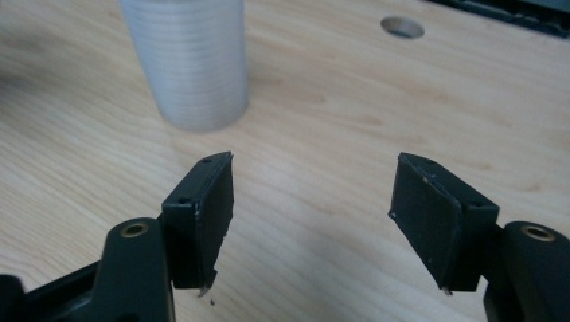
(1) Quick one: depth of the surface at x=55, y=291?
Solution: about 2.4 inches
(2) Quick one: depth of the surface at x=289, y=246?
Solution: about 6.6 inches
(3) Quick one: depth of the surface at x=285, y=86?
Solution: about 10.0 inches
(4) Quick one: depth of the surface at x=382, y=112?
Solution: about 9.5 inches
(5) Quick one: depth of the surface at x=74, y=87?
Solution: about 9.4 inches
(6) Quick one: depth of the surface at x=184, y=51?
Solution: about 6.4 inches
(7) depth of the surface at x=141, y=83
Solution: about 9.7 inches
